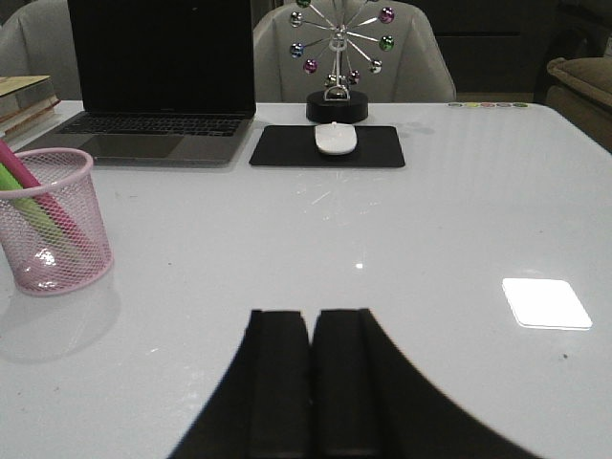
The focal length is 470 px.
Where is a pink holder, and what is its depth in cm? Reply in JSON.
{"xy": [50, 228], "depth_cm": 37.2}
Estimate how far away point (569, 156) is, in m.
0.642
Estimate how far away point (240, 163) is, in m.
0.638
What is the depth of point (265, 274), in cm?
41.8
